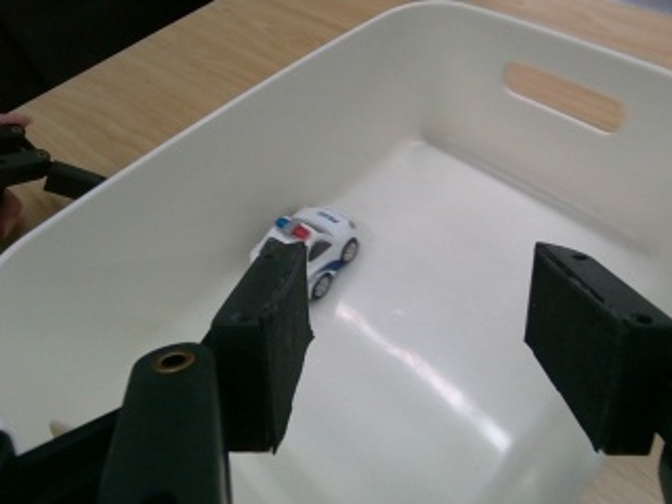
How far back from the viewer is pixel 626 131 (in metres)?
0.213

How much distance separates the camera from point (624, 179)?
227 mm

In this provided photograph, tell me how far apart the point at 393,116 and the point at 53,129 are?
301 mm

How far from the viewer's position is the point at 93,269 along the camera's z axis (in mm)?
215

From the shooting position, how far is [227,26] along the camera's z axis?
0.470m

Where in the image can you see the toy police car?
(311,248)

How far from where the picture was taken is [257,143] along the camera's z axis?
0.787ft

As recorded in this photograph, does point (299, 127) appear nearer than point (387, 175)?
Yes

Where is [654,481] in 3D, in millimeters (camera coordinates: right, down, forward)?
(133, 97, 178)

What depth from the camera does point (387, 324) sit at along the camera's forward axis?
242 millimetres

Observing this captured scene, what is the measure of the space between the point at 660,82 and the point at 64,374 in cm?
29.6

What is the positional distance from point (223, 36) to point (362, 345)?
36.4 cm

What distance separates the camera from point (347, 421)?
217 mm

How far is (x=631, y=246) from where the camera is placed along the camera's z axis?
237mm

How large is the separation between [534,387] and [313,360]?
11.0 centimetres

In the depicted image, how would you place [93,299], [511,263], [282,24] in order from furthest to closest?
[282,24], [511,263], [93,299]

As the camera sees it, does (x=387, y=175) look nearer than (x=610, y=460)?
No

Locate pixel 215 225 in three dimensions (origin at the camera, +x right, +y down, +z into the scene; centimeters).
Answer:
(-6.3, -1.4, 24.9)
